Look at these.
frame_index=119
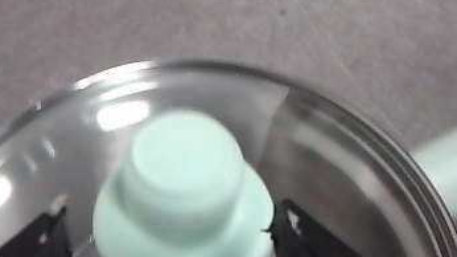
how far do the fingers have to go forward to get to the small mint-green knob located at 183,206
Looking down the gripper's axis, the fingertips are behind the small mint-green knob located at 183,206 by 1.9 cm.
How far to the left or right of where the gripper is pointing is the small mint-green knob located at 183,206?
Lining my fingers up with the small mint-green knob located at 183,206 takes a sideways move of 0.2 cm right.
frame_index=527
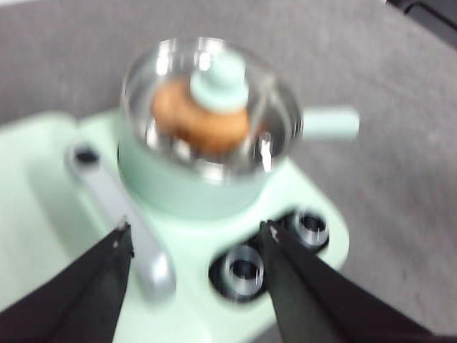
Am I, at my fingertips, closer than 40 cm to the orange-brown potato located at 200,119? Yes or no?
Yes.
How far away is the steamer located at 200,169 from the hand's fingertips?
The steamer located at 200,169 is located 15.4 cm from the end effector's fingertips.
